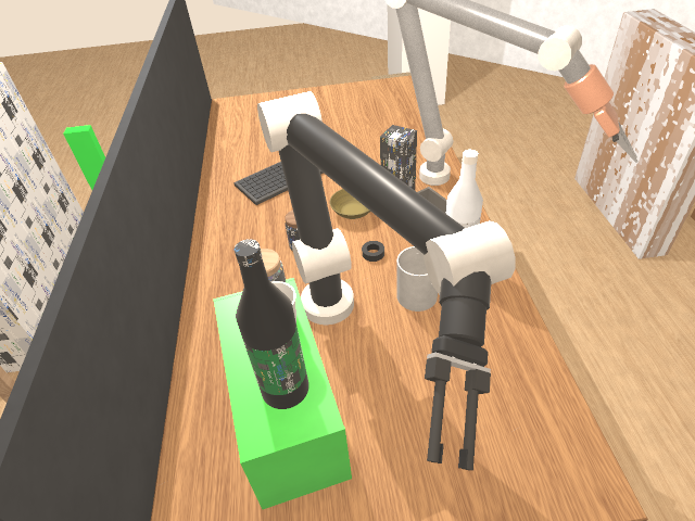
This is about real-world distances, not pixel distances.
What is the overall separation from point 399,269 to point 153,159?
0.596m

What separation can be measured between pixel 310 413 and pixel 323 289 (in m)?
0.341

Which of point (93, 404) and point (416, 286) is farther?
point (416, 286)

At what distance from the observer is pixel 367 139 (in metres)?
1.660

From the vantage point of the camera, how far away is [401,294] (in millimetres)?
1116

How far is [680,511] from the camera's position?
5.428ft

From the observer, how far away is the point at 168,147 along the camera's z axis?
126.6cm

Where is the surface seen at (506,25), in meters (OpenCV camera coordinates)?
(0.332, -0.491, 1.061)

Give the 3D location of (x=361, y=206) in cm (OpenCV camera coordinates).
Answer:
(3.7, -14.8, 140.0)

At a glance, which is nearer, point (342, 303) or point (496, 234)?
point (496, 234)

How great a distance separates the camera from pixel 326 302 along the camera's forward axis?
3.588 feet

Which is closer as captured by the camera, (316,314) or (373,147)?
(316,314)

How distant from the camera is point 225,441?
932 mm

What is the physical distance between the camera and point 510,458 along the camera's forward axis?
2.869 feet

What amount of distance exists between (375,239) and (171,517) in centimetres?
76.0

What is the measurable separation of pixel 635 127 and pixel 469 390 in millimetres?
2208

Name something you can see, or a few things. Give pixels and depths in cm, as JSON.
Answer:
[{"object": "bottle", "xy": [269, 332], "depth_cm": 64.9}, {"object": "box", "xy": [400, 153], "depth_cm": 128.2}, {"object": "mug", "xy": [414, 287], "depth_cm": 107.1}]

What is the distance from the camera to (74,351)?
0.674 meters
